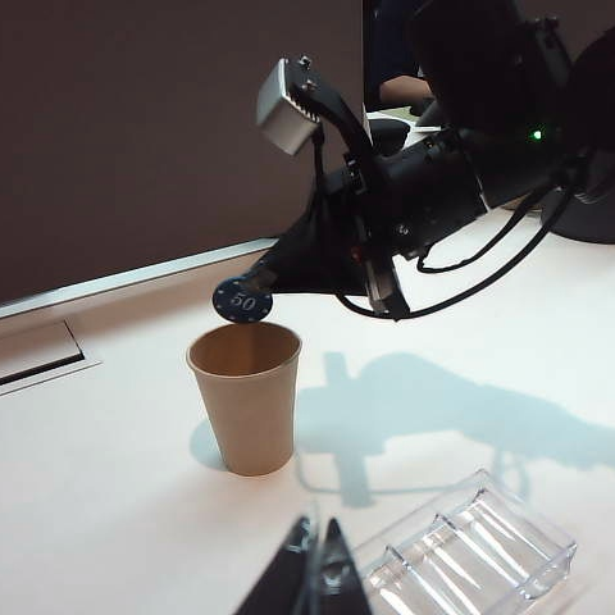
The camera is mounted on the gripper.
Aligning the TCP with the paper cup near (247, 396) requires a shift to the left.
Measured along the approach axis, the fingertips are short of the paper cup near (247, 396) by 9.2in.
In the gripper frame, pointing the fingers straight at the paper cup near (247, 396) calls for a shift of 2.9in left and 5.9in down.
